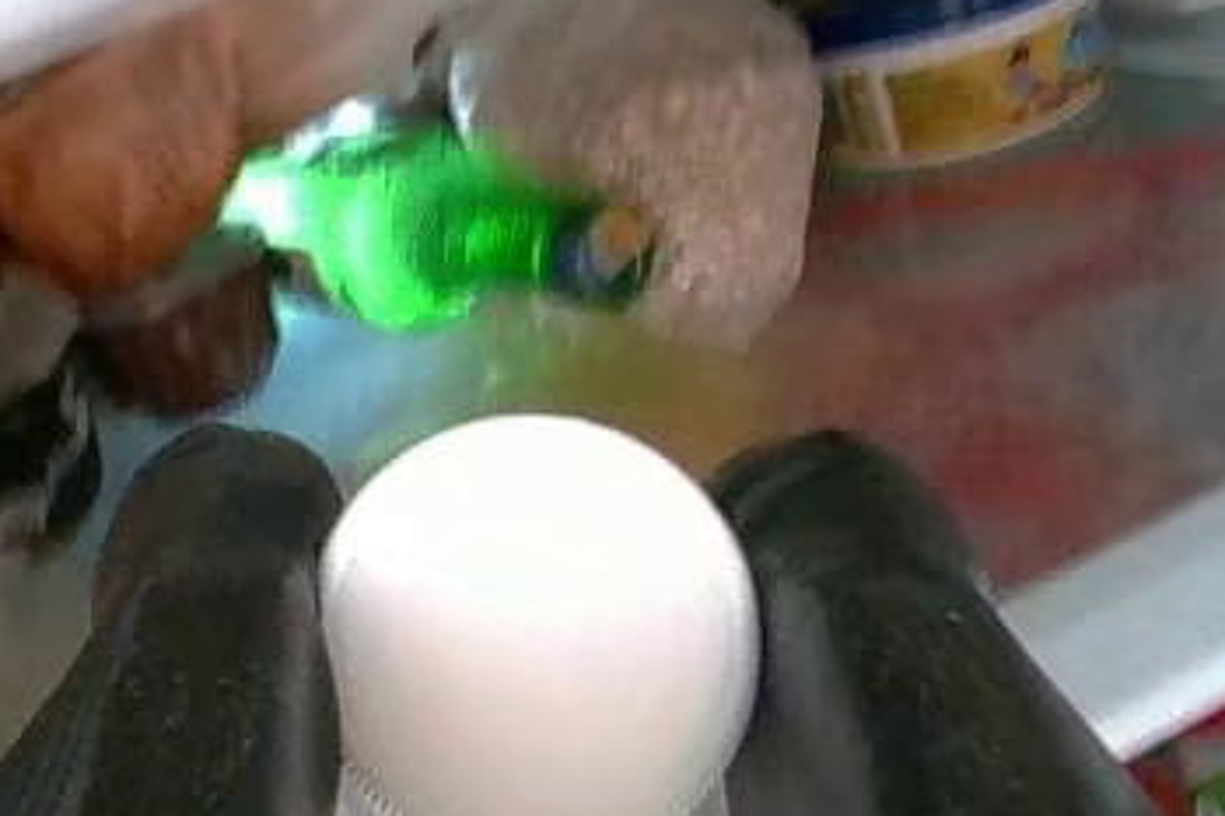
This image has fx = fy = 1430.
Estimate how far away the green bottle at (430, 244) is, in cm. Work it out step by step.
True size ~ 6.4 cm
Edges: (386, 330), (479, 150)
Size in pixels = sqrt((479 - 386)**2 + (330 - 150)**2) = 203 px
Distance from the camera = focal length * true size / size in pixels = 1430 * 6.4 / 203 = 45.1 cm
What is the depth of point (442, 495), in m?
0.091
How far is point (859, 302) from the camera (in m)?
0.382
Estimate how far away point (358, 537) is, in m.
0.090
